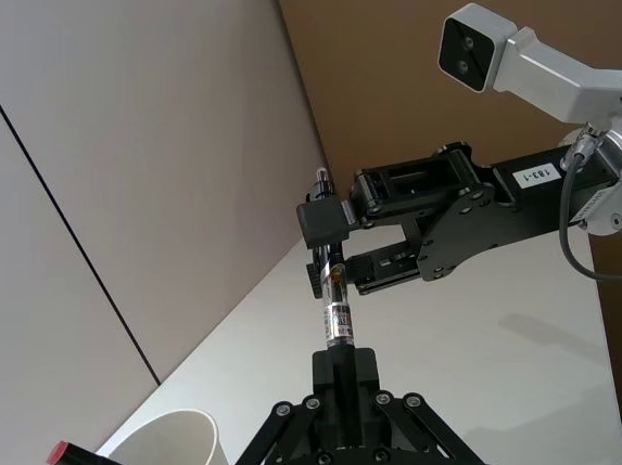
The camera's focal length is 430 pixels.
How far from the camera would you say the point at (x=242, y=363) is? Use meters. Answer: Roughly 0.561 m from the viewpoint.
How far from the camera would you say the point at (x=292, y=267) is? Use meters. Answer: Roughly 0.774 m from the viewpoint.
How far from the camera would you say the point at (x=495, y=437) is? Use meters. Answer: Roughly 0.363 m from the viewpoint.
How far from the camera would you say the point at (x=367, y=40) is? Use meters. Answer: Roughly 0.777 m from the viewpoint.
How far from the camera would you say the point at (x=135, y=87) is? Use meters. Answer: Roughly 0.562 m from the viewpoint.
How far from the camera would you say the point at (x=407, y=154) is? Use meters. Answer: Roughly 0.854 m from the viewpoint.
